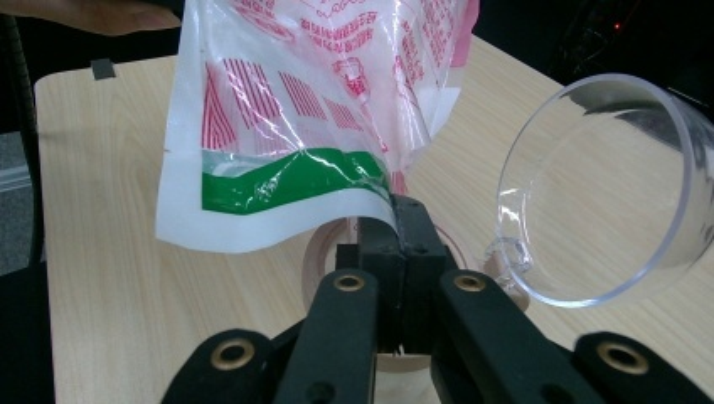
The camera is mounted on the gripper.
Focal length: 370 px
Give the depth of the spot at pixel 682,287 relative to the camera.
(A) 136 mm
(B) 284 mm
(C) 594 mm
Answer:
B
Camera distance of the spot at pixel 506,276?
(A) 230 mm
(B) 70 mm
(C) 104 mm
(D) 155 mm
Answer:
D
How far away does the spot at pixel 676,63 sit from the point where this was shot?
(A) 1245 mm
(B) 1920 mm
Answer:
A
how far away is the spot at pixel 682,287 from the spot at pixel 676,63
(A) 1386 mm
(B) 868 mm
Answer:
A
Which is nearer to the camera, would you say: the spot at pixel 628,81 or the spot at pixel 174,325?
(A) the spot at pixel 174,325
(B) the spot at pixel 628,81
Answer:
B
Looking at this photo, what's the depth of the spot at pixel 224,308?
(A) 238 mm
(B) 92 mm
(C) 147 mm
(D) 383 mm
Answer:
A
